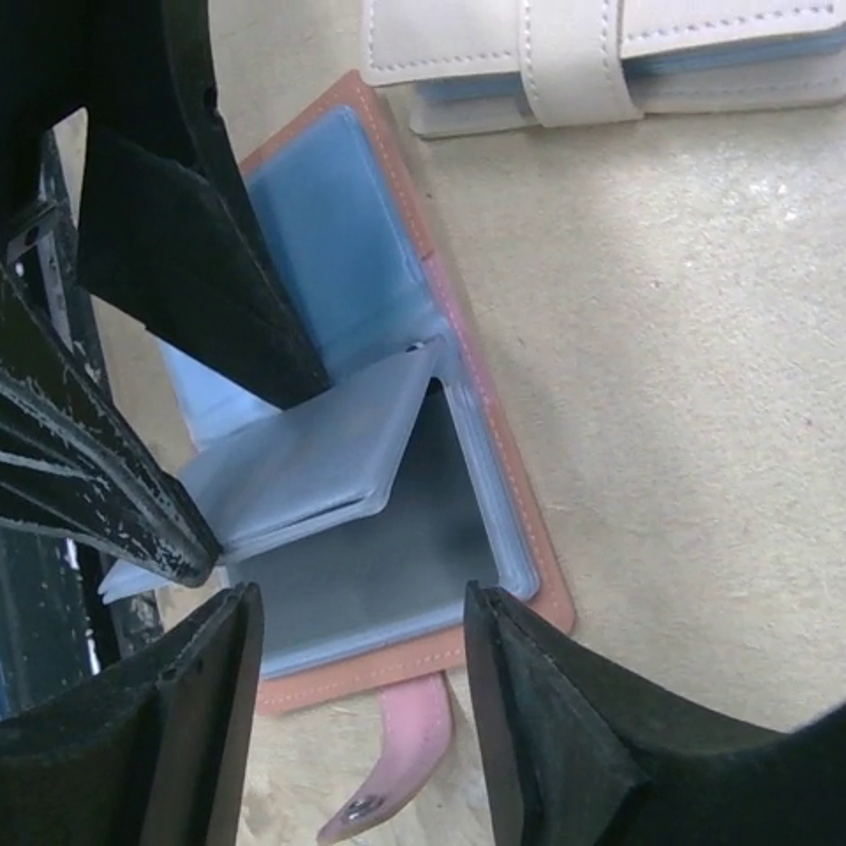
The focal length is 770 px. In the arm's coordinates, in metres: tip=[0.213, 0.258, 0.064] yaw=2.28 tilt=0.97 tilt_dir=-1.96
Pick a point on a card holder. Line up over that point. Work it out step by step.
Card holder: pixel (512, 62)
Where the gripper would land: (484, 590)
Error right in the picture: about 0.023 m
Error up in the picture: about 0.117 m
Picture right, in the arm's axes = (cos(yaw), sin(yaw)) = (cos(2.28), sin(2.28)) = (-0.651, 0.759)
Picture up, in the arm's axes = (-sin(yaw), cos(yaw)) = (-0.759, -0.651)
Move = error right * picture right + error up * picture up = 0.023 * (-0.651, 0.759) + 0.117 * (-0.759, -0.651) = (-0.104, -0.059) m
New position = tip + move = (0.213, 0.258) + (-0.104, -0.059) = (0.109, 0.199) m
Distance to move = sqrt((-0.104)^2 + (-0.059)^2) = 0.120 m
Already lined up (within 0.02 m)? 0.120 >= 0.02, so no
